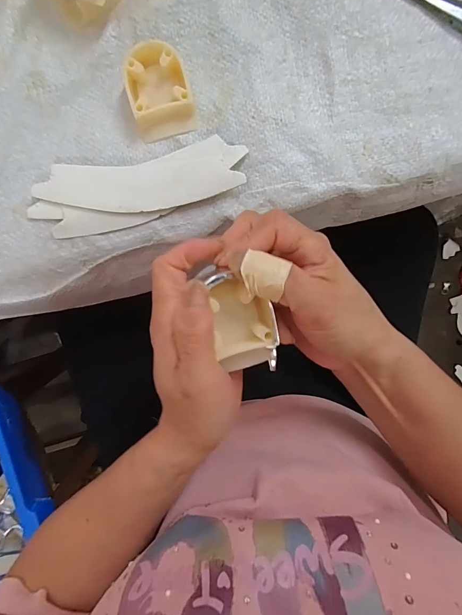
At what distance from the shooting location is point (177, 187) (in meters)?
0.249

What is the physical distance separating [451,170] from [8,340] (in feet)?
3.528

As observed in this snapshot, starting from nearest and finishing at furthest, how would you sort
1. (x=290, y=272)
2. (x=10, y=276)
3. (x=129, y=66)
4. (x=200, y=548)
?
1. (x=290, y=272)
2. (x=200, y=548)
3. (x=129, y=66)
4. (x=10, y=276)

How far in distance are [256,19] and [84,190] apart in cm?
18.7

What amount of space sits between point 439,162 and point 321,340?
0.607 ft

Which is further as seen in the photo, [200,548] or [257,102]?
[257,102]

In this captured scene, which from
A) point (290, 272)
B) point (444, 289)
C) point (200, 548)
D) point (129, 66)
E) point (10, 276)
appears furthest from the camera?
point (444, 289)

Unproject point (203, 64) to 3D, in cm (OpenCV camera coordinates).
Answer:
(-2.1, -19.0, 25.0)

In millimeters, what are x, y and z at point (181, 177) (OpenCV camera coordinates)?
(-38, -99, 248)

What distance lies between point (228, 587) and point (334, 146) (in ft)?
0.942

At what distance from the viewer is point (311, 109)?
251mm

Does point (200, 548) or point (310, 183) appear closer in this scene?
point (200, 548)

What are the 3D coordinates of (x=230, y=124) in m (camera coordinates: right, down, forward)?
(-0.001, -0.142, 0.250)

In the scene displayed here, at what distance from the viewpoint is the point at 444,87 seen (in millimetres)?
252

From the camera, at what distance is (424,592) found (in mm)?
169

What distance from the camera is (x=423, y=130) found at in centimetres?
25.6

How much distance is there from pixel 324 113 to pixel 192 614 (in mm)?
320

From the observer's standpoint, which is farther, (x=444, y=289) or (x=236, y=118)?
(x=444, y=289)

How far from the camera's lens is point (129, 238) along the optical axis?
0.849 feet

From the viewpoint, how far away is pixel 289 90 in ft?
0.822

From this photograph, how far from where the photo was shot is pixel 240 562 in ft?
0.604

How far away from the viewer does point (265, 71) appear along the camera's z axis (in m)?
0.249

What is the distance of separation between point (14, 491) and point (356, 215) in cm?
45.8
